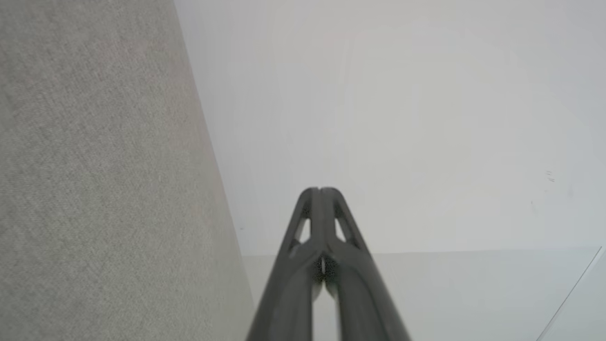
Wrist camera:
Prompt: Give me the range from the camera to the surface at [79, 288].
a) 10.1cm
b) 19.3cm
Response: b

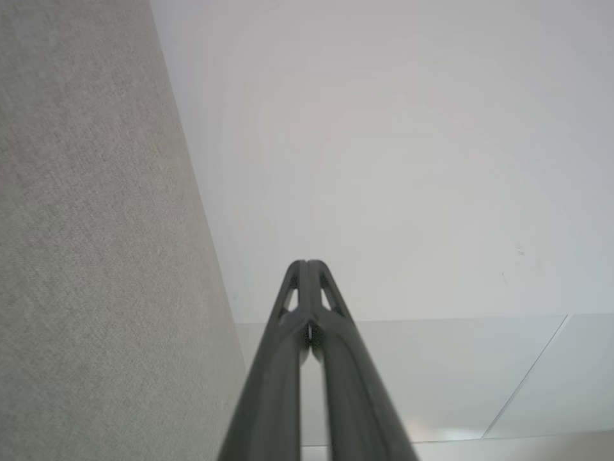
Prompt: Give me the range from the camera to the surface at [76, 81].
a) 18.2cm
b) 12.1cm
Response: a

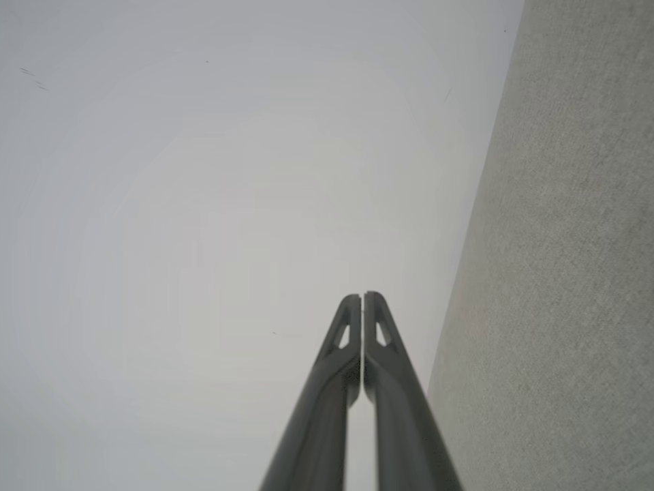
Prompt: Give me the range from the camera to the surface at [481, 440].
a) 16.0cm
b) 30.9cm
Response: b

